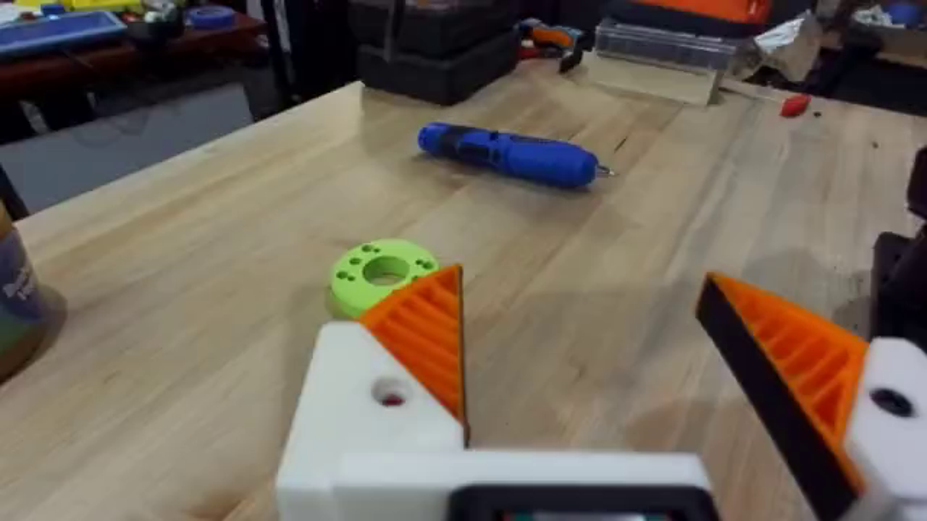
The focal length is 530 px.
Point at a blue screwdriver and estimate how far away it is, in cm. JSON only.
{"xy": [548, 161], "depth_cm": 55.2}
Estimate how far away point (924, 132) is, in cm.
70.5
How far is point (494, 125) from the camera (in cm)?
70.4
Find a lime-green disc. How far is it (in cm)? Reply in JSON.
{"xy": [381, 265], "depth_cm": 44.3}
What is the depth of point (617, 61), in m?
0.800
